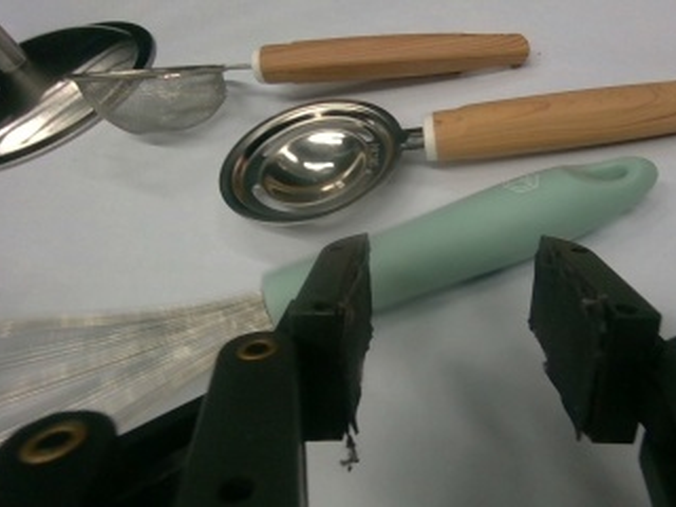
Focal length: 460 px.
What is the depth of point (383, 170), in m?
0.168
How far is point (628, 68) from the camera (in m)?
0.196
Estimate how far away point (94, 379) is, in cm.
15.5
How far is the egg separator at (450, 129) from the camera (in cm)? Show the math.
True span ≈ 16.7 cm
Opposite edges: (220, 182), (657, 82)
Apparent span = √((657 − 220)² + (182 − 82)²) = 448 px
Distance from the camera = focal length × true span ÷ apparent span = 460 × 16.7 ÷ 448 = 17.1 cm
